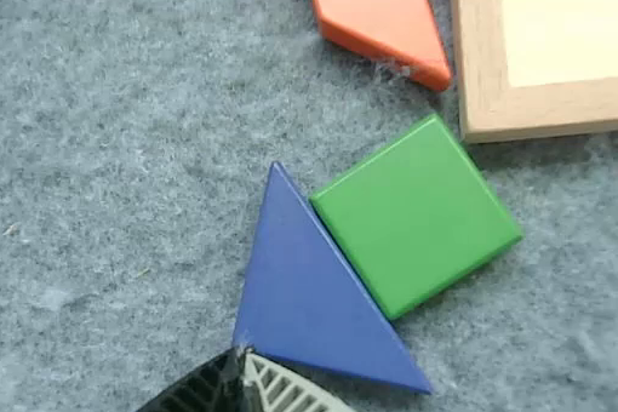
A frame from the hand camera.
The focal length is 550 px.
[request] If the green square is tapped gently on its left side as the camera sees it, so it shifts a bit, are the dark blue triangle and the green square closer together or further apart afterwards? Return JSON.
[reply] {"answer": "further apart"}
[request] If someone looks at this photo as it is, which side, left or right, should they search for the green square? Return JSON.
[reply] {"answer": "right"}
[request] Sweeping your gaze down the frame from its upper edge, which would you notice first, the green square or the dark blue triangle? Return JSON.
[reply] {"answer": "the green square"}
